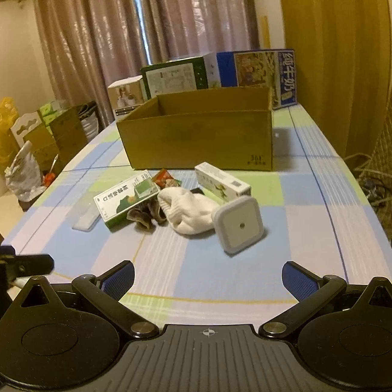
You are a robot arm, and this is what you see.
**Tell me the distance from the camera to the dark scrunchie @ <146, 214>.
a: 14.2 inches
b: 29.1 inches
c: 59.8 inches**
a

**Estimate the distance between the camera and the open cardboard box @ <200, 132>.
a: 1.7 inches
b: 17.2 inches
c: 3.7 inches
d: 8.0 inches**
b

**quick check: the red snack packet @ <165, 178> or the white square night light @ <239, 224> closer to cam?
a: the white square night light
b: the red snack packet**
a

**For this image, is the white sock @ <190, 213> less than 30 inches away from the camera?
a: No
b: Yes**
b

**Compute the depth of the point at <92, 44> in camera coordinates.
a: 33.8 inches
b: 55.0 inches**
b

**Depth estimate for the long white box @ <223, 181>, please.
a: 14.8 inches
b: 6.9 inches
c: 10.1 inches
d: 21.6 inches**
a

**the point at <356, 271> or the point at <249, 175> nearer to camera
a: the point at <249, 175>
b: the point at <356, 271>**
b

